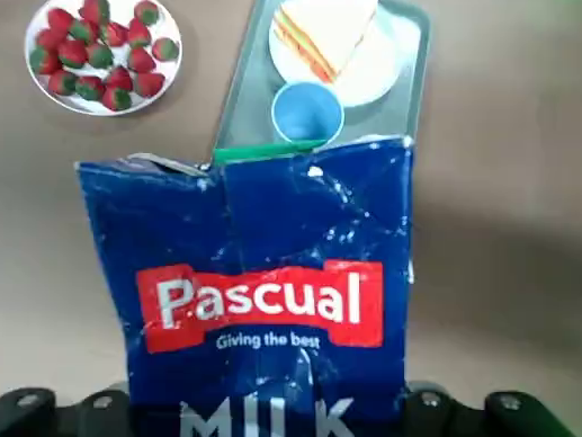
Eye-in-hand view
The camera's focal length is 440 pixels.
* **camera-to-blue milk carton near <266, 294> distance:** 8.7 cm
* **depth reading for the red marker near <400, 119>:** not visible
